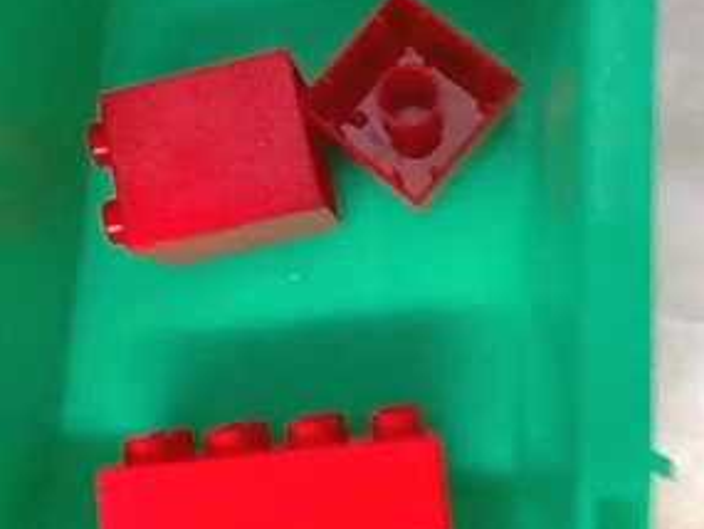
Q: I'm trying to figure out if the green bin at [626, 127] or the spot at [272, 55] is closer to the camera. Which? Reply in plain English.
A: The nearer one is the green bin at [626, 127].
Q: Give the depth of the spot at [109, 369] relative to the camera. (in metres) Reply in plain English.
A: The depth is 0.215 meters.
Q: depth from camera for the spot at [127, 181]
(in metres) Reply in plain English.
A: 0.185 meters from the camera.
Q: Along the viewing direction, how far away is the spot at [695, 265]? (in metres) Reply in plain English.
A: Approximately 0.206 meters.
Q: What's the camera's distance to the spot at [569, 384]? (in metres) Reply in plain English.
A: I'd say 0.141 meters.
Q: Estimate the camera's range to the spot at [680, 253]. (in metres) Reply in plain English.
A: That's 0.206 meters.
